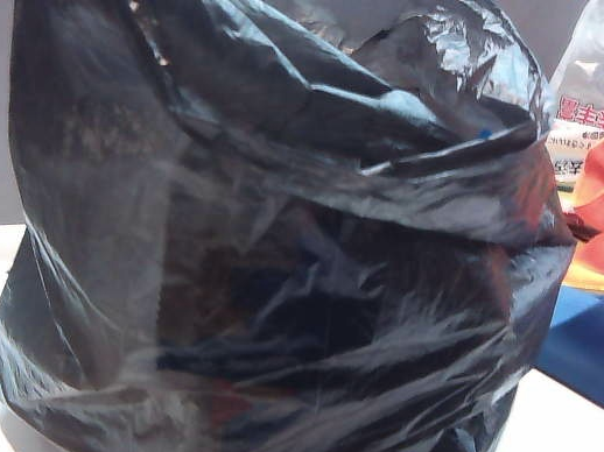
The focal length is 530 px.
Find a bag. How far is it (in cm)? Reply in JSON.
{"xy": [294, 253], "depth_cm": 18.1}
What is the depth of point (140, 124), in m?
0.17
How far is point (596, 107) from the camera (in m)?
0.57
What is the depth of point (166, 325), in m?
0.20
